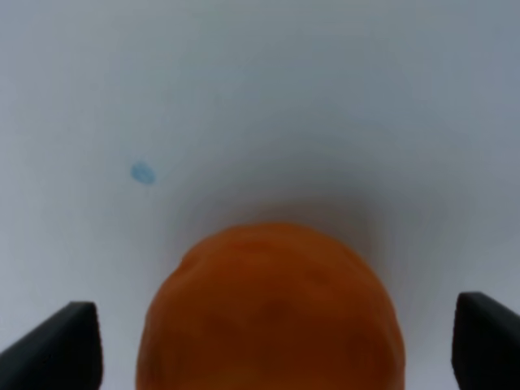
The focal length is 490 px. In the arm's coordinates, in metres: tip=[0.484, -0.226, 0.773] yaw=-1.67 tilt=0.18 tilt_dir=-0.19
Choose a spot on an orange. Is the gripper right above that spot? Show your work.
Orange: at (257, 324)
Where the gripper would land: (277, 323)
Gap right in the picture ~ -0.004 m
Gap up in the picture ~ 0.005 m
Picture right, in the arm's axes = (cos(yaw), sin(yaw)) = (cos(-1.67), sin(-1.67)) = (-0.099, -0.995)
Picture up, in the arm's axes = (-sin(yaw), cos(yaw)) = (0.995, -0.099)
Move = gap right * picture right + gap up * picture up = -0.004 * (-0.099, -0.995) + 0.005 * (0.995, -0.099) = (0.005, 0.003) m
Goal = tip + move = (0.484, -0.226) + (0.005, 0.003) = (0.489, -0.223) m
Length of the move = sqrt(0.005**2 + 0.003**2) = 0.006 m
Lined up (within 0.02 m)? 0.006 < 0.02, so yes
